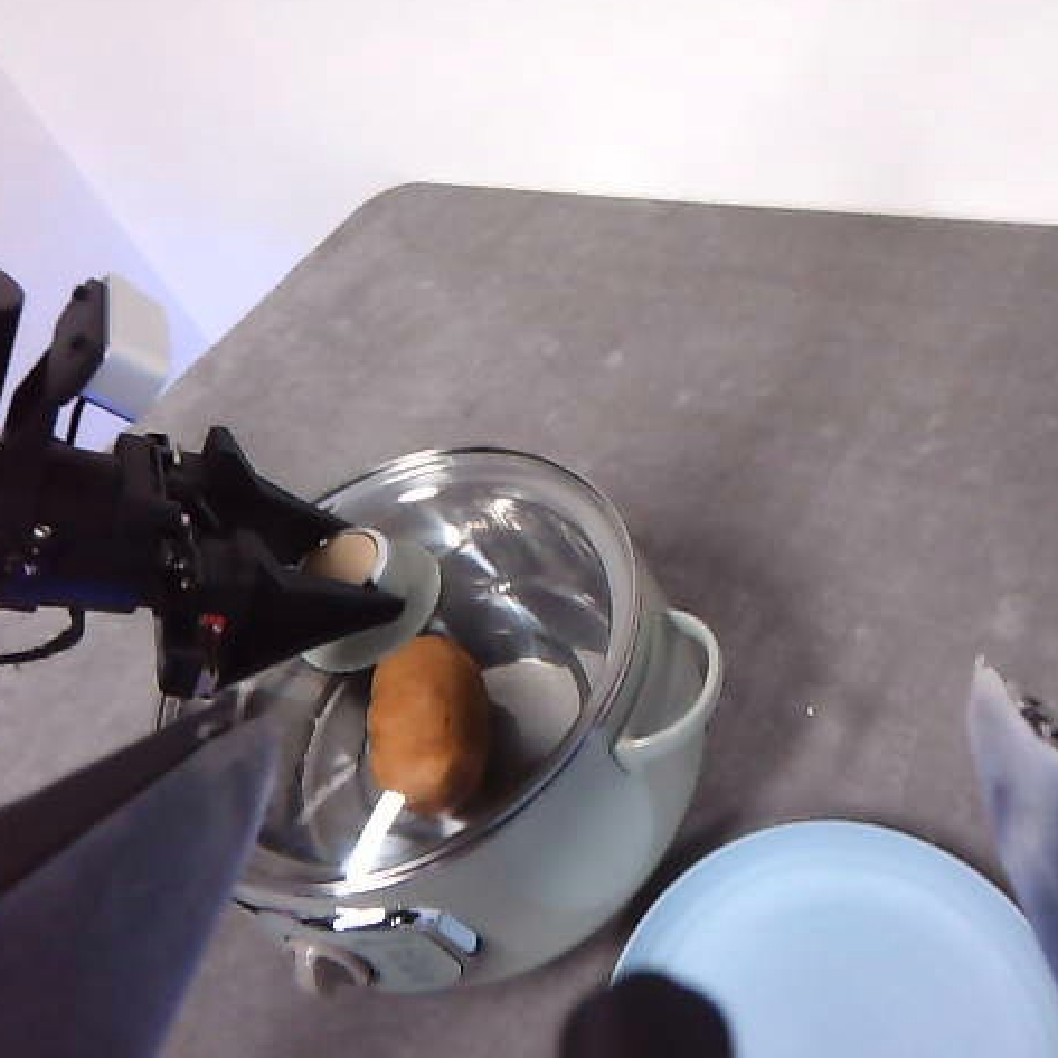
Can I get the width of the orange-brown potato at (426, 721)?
I'd put it at 2.2 in.

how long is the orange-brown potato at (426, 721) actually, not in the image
Approximately 3.4 in.

